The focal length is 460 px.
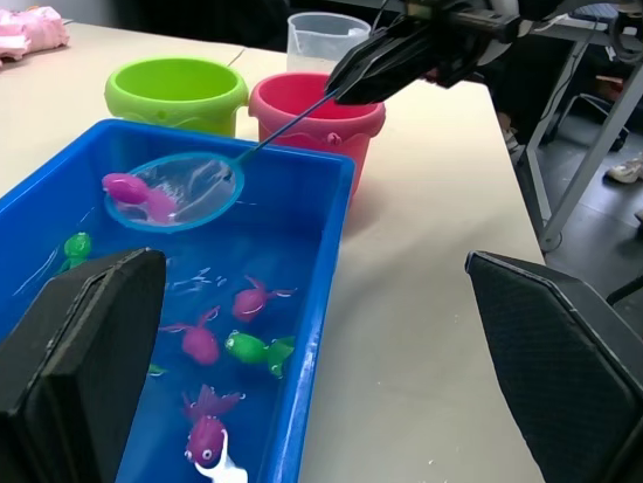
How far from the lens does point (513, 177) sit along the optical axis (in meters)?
0.512

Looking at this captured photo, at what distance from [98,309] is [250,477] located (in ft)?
0.571

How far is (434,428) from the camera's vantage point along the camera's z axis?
0.261m

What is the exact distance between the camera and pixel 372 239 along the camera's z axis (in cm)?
39.4

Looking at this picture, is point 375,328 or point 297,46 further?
point 297,46

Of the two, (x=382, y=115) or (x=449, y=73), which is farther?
(x=382, y=115)

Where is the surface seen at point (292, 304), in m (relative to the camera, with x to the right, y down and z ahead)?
(-0.019, 0.041, 0.302)

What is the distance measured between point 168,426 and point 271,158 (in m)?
0.192

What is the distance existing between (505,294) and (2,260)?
26.3 centimetres

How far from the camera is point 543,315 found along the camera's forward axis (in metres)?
0.075

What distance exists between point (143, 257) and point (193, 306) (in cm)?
21.0

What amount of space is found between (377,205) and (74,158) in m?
0.259

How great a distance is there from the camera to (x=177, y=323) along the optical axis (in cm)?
27.3

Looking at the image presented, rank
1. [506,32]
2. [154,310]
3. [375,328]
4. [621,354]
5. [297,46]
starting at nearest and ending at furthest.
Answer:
[621,354], [154,310], [506,32], [375,328], [297,46]

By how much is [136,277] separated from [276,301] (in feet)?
0.736

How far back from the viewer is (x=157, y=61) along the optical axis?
1.345ft

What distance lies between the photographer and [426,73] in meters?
0.282

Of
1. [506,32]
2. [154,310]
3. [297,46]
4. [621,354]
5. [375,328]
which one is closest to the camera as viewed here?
[621,354]

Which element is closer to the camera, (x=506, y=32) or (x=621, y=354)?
(x=621, y=354)

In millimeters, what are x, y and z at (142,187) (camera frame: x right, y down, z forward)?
(-117, -35, 293)

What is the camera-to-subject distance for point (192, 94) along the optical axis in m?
0.441

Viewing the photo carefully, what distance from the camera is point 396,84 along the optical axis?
27.5cm

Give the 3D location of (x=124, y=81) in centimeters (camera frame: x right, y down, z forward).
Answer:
(-16.6, -13.5, 37.7)
